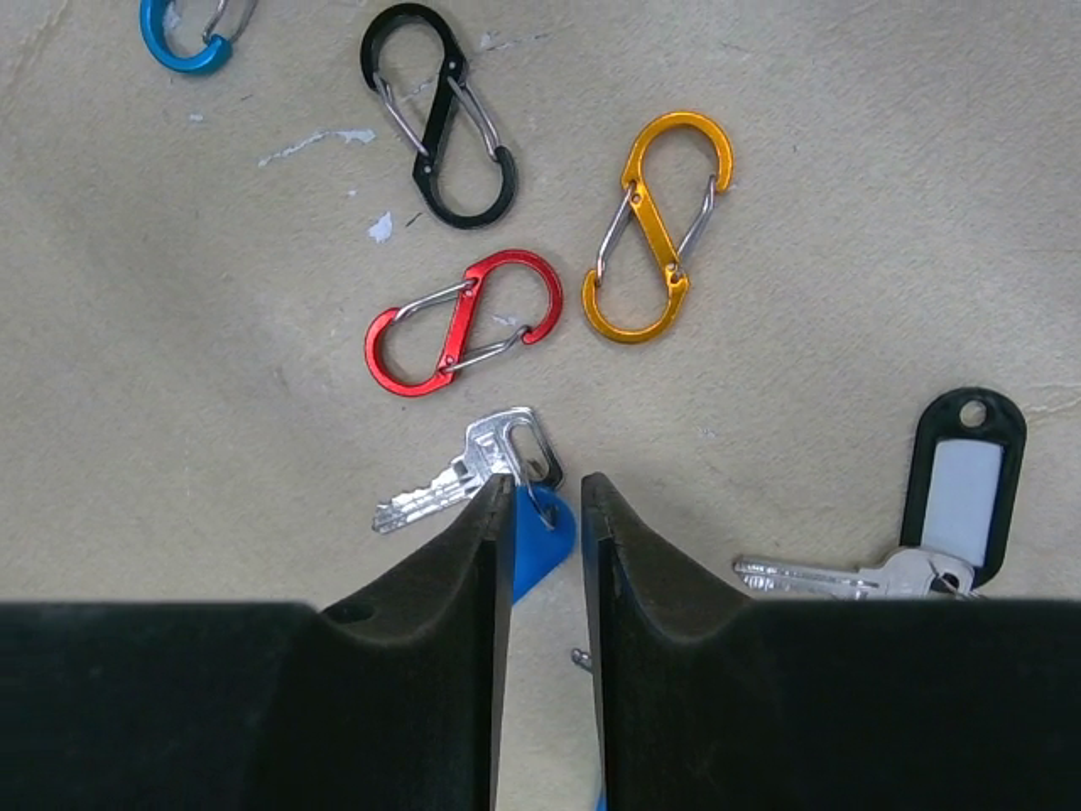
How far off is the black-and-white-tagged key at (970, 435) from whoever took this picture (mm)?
147 millimetres
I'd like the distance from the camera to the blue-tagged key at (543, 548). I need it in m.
0.165 metres
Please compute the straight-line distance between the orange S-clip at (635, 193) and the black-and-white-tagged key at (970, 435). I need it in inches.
3.6 inches
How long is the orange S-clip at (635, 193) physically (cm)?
5.1 centimetres
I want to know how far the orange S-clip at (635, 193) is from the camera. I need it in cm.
14.6 centimetres
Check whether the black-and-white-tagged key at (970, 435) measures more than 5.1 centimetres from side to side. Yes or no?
no
